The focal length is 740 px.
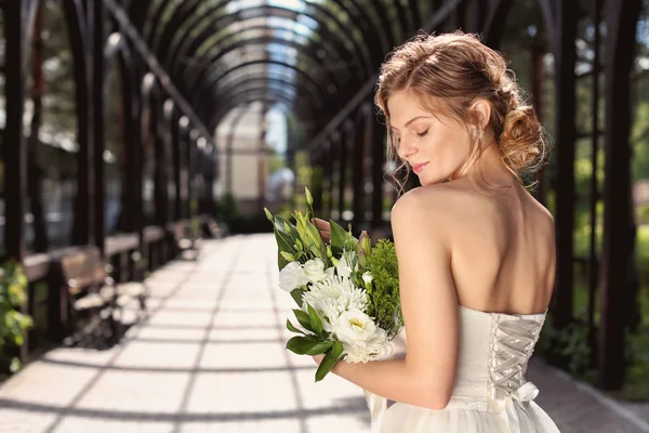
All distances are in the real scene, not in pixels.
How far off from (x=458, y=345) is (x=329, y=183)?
23.7 m

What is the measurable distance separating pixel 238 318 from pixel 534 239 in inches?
272

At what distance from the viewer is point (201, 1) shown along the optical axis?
12.5 meters

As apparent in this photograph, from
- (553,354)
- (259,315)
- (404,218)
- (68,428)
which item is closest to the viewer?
(404,218)

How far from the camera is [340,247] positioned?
1.46 metres

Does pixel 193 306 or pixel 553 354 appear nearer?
pixel 553 354

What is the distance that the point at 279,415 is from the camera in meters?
4.37

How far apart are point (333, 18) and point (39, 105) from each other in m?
5.59

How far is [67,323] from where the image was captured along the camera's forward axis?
6777mm

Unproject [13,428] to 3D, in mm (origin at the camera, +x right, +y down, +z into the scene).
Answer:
(-1692, 1151, 4020)

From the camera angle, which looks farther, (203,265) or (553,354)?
(203,265)

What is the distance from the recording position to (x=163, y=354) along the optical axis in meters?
6.14

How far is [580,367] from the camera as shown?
535cm

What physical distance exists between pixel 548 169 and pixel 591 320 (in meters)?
4.92

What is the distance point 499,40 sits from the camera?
6836 millimetres

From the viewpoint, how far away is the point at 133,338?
6.81m

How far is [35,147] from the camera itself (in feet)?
34.5

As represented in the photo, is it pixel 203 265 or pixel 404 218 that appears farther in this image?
pixel 203 265

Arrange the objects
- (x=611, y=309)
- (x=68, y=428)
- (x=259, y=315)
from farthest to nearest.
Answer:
(x=259, y=315), (x=611, y=309), (x=68, y=428)

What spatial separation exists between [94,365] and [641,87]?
9.57 metres

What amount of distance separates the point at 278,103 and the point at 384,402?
110 ft

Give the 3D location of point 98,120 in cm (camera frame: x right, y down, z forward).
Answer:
(-250, -106, 820)

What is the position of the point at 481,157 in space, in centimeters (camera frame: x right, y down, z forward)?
(29, -11, 135)
